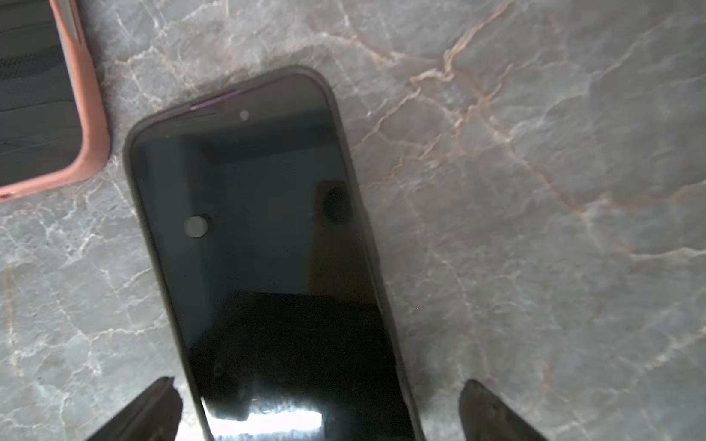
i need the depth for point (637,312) 11.1 cm.
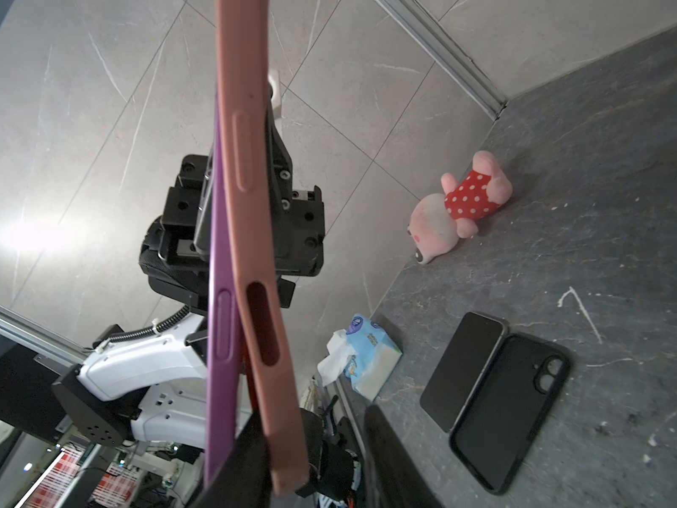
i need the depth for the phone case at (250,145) 6.9 cm.
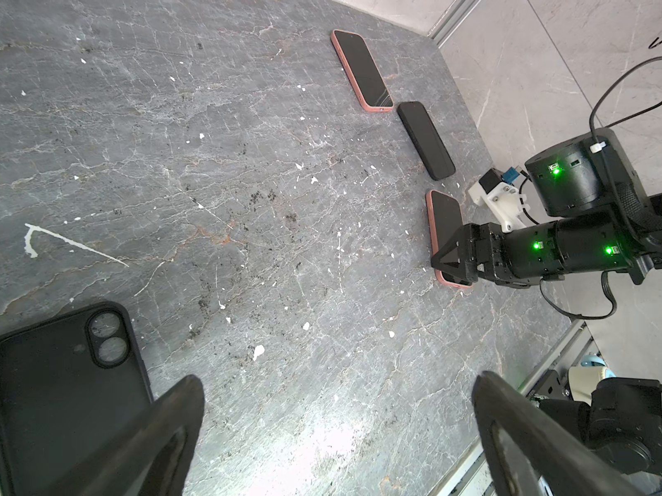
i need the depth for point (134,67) 28.7 cm.
